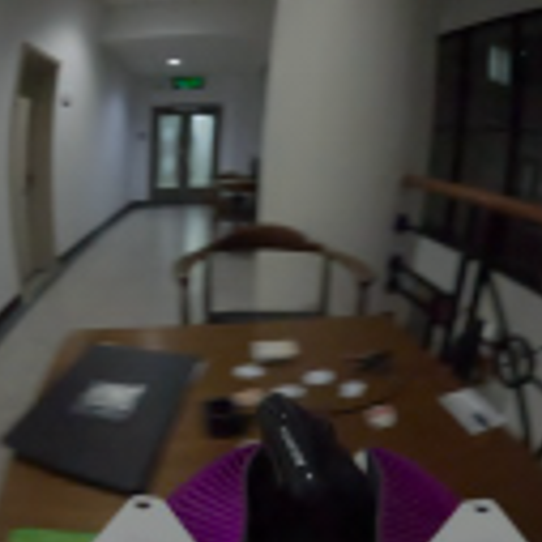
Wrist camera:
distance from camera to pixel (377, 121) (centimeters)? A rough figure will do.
Approximately 145 cm.
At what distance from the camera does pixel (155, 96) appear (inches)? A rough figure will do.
It's 243 in away.
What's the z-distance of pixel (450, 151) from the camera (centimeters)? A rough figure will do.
It's roughly 488 cm from the lens.
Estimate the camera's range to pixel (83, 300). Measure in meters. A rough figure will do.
2.67 m.
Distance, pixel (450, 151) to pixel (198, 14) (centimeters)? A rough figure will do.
394 cm
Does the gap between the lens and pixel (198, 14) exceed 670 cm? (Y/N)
N
